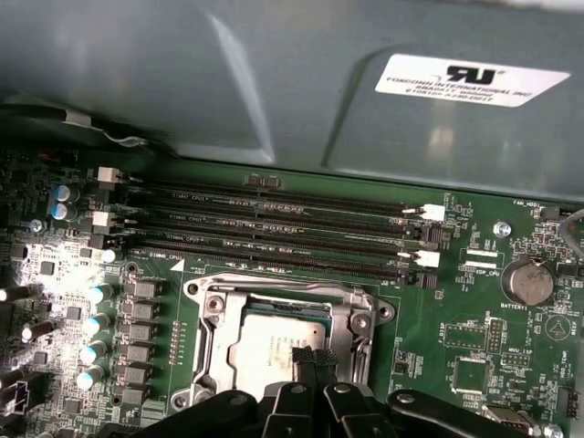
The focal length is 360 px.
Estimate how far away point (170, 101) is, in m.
0.11
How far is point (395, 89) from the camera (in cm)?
7.4
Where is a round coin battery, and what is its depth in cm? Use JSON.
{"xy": [527, 281], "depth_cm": 16.8}
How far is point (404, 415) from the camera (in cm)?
9.9
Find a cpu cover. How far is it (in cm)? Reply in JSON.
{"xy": [352, 319], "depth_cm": 16.9}
